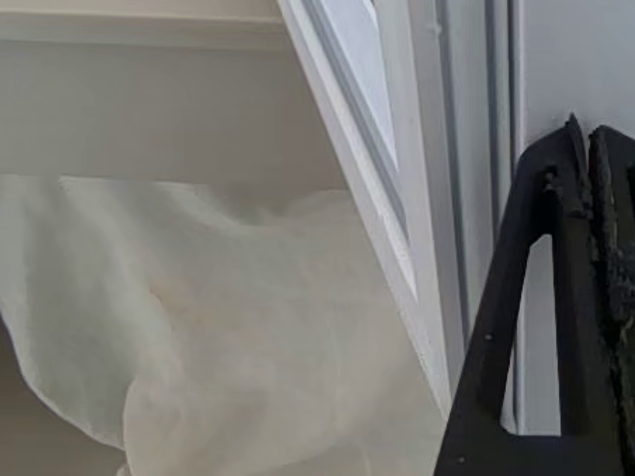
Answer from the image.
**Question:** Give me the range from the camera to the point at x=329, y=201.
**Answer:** 587 millimeters

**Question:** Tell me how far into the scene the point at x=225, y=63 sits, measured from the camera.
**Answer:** 377 millimeters

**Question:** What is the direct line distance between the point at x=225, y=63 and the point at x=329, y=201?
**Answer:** 219 millimeters

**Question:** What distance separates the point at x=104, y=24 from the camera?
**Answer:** 375 millimeters

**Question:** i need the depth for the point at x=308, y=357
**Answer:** 686 millimeters

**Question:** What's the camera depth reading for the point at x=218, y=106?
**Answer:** 400 millimeters

